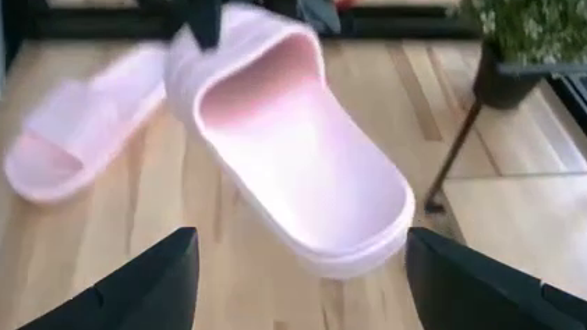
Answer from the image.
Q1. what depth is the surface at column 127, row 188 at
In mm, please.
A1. Depth: 466 mm.

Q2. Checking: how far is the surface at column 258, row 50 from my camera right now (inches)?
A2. 11 in from the camera.

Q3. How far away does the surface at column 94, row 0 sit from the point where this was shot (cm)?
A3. The camera is 66 cm from the surface at column 94, row 0.

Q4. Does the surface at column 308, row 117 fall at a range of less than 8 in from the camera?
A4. Nope

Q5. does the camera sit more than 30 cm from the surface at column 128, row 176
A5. Yep

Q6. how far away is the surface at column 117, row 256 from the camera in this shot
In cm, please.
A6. 42 cm or so.

